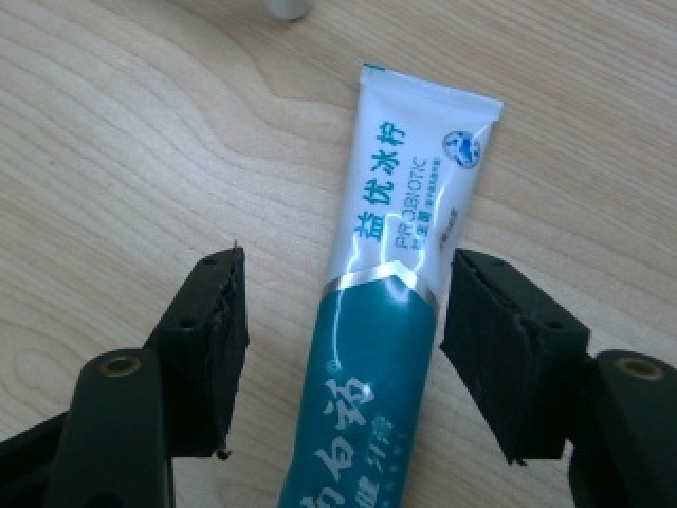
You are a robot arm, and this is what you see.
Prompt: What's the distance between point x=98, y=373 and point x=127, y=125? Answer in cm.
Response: 11.8 centimeters

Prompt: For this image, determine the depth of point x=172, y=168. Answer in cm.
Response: 15.3 centimeters

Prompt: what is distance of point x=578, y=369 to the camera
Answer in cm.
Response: 7.0 centimeters

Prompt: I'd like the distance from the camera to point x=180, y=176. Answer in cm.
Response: 15.3 centimeters

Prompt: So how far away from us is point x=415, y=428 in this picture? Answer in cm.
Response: 12.7 centimeters

